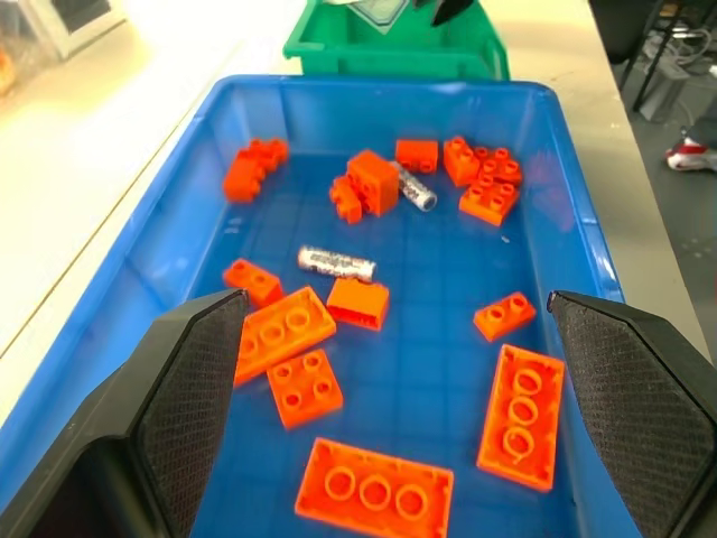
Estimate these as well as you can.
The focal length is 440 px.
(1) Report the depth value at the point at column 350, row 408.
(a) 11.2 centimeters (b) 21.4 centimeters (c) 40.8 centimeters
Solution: (b) 21.4 centimeters
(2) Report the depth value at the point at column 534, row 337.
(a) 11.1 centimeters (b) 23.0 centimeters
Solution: (b) 23.0 centimeters
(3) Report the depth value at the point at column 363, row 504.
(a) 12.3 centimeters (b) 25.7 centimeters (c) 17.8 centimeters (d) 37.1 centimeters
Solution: (c) 17.8 centimeters
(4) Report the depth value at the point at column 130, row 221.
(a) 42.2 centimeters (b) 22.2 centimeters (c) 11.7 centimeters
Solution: (b) 22.2 centimeters
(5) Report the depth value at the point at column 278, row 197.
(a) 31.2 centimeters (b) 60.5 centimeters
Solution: (a) 31.2 centimeters
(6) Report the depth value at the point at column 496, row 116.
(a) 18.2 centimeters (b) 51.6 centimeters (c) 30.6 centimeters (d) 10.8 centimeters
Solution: (c) 30.6 centimeters
